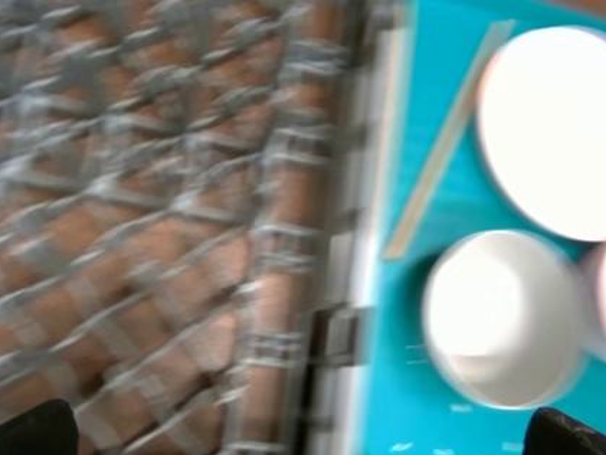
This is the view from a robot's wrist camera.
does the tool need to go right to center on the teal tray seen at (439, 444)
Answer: yes
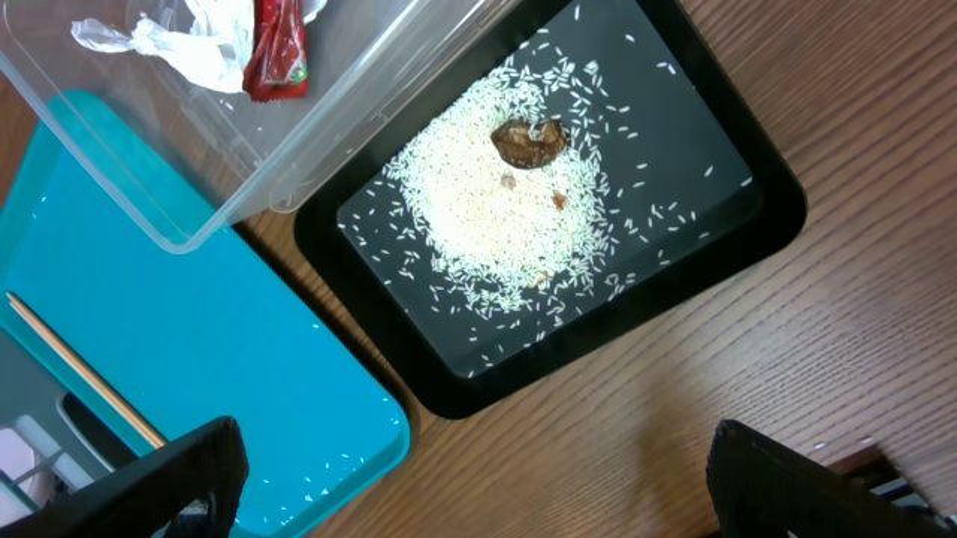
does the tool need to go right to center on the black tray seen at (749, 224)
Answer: yes
